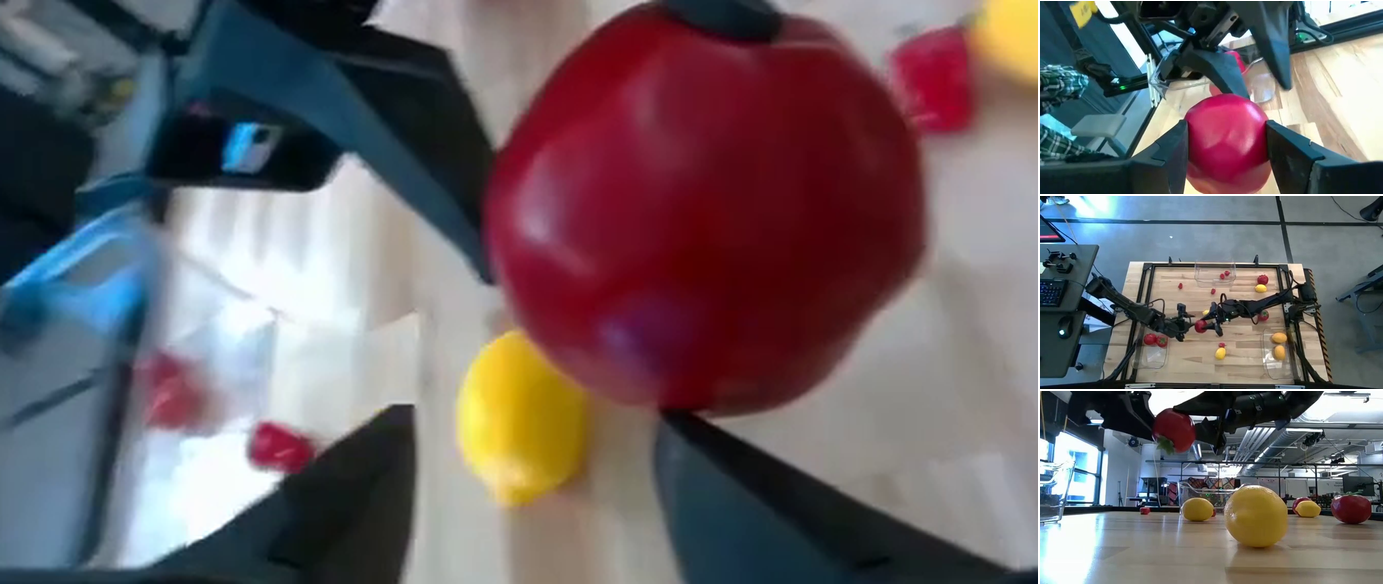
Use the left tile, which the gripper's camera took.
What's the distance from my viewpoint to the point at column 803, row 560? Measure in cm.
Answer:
6.6 cm or so.
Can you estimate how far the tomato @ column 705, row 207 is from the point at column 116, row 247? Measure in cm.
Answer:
About 44.6 cm apart.
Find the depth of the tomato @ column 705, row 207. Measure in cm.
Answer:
I'd say 8.3 cm.
